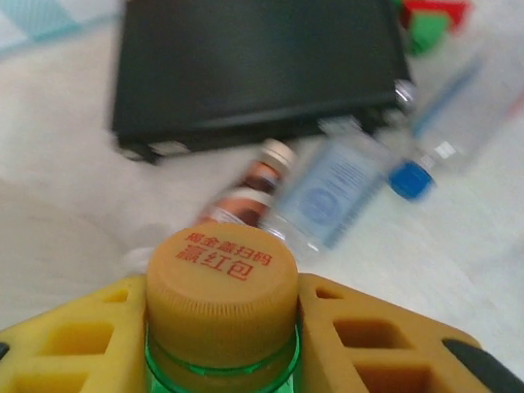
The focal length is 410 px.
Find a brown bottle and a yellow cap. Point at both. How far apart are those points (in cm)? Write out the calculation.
Brown bottle: at (244, 202), depth ~ 36.0 cm
Yellow cap: at (222, 290), depth ~ 7.2 cm
Difference in the image plane ~ 3.4 cm
Depth difference = 36.0 - 7.2 = 28.8 cm
Distance = sqrt(difference in the image plane**2 + depth difference**2) = sqrt(3.4**2 + 28.8**2) = 29.0 cm
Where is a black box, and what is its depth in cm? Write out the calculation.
Pixel: (274, 47)
Opposite edges: (117, 88), (398, 26)
Apparent size = sqrt((398 - 117)**2 + (88 - 26)**2) = 288 px
Actual size ~ 28.3 cm
Distance from the camera = focal length * actual size / apparent size = 410 * 28.3 / 288 = 40.3 cm
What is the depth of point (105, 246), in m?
0.398
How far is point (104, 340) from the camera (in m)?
0.068
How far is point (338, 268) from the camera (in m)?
0.361
